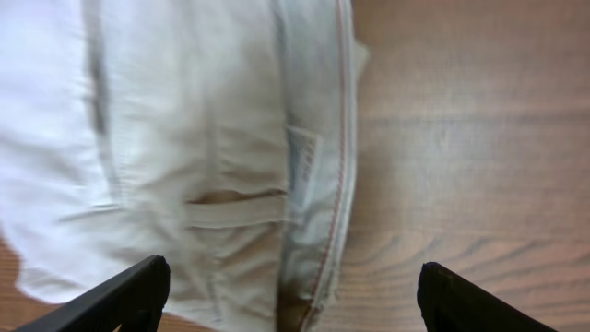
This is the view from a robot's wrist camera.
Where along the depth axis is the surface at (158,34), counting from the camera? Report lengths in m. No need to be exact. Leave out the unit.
0.15

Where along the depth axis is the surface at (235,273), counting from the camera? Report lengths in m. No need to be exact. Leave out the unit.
0.14

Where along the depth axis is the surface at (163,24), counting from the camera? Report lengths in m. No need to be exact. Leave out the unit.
0.15

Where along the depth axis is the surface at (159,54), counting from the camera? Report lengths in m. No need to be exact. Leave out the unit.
0.15

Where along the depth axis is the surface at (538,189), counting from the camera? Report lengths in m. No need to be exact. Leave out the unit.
0.21

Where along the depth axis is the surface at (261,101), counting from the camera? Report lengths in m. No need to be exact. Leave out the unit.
0.14

